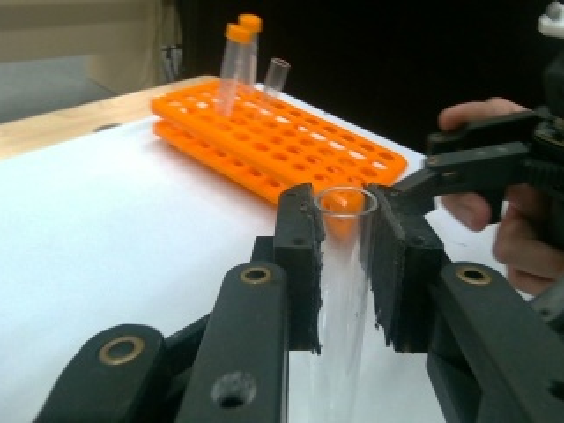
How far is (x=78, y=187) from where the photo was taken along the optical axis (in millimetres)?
332

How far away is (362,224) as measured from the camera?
0.283ft

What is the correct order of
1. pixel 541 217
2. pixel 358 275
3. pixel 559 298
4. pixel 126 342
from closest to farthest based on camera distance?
pixel 126 342 → pixel 358 275 → pixel 559 298 → pixel 541 217

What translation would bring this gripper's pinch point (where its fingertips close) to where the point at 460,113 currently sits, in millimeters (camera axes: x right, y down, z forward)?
(88, -63, 105)

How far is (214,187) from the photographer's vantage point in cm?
36.7

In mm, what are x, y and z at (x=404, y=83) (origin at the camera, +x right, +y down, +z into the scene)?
(333, -347, 1018)

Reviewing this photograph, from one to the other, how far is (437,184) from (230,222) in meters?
0.189

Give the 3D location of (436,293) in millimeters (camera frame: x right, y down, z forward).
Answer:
(30, 16, 74)

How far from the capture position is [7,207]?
301mm

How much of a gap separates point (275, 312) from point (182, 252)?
24.3 centimetres

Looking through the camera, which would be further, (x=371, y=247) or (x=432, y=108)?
(x=432, y=108)

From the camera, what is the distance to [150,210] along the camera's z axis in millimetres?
325

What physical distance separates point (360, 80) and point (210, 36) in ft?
1.907

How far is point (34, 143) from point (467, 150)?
415 mm

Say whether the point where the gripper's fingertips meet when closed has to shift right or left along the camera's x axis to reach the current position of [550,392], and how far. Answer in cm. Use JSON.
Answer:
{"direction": "right", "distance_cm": 1.9}

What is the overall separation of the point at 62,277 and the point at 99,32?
1.549m

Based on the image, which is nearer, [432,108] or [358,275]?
[358,275]

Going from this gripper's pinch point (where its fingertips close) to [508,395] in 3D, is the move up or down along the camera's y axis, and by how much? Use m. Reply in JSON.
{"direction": "down", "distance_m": 0.017}

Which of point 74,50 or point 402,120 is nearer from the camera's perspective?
point 402,120

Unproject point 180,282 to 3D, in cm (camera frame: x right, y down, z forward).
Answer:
(-7.1, 5.0, 27.1)

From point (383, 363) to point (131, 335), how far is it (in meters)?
0.218

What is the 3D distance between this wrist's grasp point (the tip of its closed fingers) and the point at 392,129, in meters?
1.057

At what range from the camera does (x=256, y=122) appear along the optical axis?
0.384 metres

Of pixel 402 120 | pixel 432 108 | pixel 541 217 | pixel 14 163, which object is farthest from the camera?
pixel 402 120

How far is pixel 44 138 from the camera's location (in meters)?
0.417

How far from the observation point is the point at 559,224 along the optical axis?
19.3cm

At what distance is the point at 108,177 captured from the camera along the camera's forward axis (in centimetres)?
35.1
